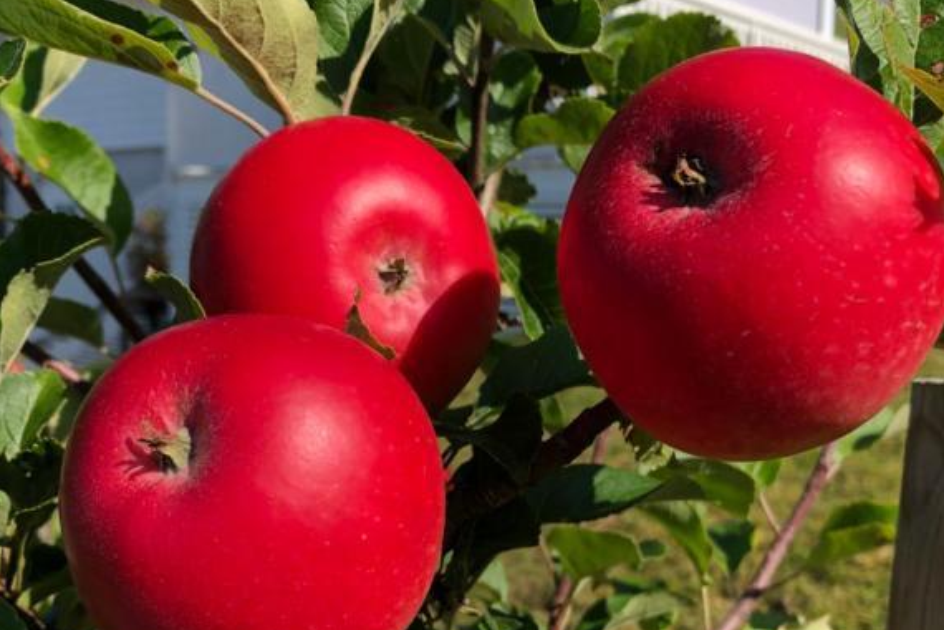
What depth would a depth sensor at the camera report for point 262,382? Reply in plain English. 0.357 m from the camera.
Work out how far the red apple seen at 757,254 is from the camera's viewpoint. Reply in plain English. I'd estimate 0.353 m.
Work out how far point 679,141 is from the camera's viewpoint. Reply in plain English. About 0.367 m from the camera.
